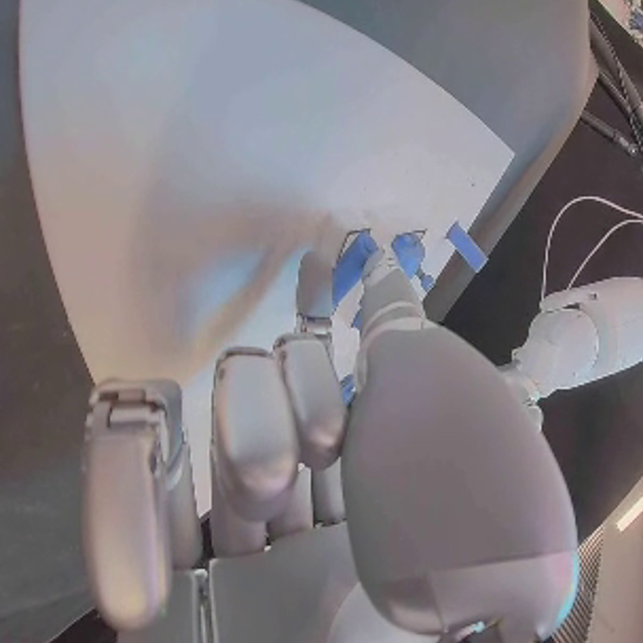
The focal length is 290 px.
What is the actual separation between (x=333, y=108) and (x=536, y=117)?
307 mm

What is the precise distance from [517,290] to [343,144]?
699mm

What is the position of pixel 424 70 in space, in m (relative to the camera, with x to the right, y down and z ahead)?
(0.042, -0.090, 0.105)

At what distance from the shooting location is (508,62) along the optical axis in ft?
0.450

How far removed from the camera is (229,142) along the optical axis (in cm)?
7.7

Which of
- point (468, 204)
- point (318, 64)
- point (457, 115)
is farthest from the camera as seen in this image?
point (468, 204)

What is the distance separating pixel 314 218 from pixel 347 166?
0.93 inches

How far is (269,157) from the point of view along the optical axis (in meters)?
0.090

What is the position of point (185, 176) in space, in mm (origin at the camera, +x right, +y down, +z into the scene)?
(-39, -33, 75)

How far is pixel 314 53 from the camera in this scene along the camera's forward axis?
0.074 m

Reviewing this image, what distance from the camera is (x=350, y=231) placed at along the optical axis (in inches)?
5.21

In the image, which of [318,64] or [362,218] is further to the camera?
[362,218]

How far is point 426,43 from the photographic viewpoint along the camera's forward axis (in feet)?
0.310

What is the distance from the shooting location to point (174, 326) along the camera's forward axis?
107 mm

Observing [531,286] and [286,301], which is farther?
[531,286]

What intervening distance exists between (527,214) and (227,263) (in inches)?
28.54

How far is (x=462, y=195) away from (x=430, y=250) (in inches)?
2.11

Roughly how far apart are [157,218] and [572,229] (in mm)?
768

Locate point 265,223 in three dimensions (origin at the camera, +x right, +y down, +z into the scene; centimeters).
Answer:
(-2.2, -3.0, 10.8)

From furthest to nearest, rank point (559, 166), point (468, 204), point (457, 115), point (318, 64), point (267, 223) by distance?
point (559, 166), point (468, 204), point (457, 115), point (267, 223), point (318, 64)

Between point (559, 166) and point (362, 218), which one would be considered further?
point (559, 166)

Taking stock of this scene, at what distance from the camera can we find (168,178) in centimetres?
7.1

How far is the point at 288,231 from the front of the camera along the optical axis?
4.70 inches
